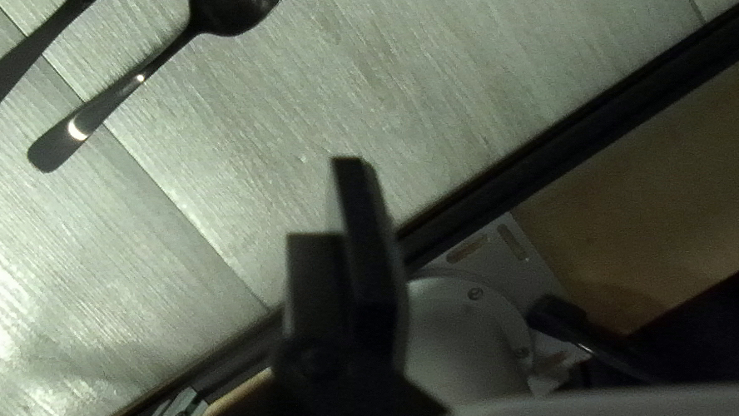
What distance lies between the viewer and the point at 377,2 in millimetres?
504

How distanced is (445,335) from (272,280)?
0.387 ft

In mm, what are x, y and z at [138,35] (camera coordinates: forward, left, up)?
(493, 130, 97)

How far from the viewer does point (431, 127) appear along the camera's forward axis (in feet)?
1.770

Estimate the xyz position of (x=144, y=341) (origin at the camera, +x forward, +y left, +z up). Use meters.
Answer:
(0.577, 0.147, -0.088)

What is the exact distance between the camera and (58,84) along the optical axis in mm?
498

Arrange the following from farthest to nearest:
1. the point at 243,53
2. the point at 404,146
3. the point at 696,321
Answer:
the point at 696,321
the point at 404,146
the point at 243,53

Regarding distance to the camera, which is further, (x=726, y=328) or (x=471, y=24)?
(x=726, y=328)

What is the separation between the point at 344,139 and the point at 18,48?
195 mm

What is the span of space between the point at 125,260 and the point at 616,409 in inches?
19.57

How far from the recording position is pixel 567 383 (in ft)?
1.997

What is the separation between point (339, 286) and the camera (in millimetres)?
129

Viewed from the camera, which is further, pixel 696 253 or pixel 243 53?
pixel 696 253

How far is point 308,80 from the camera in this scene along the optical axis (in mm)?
518

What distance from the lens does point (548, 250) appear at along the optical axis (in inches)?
22.96

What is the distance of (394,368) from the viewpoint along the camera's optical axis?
0.357 ft

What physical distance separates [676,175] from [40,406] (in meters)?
0.435

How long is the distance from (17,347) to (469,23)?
13.77 inches

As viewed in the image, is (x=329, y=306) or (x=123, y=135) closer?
(x=329, y=306)

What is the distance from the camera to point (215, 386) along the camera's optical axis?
58.1 cm

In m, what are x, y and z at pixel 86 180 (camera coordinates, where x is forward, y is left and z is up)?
(0.526, 0.171, 0.016)

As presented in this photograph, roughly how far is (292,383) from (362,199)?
1.43 inches

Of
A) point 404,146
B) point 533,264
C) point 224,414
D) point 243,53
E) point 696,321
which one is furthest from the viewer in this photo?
point 696,321
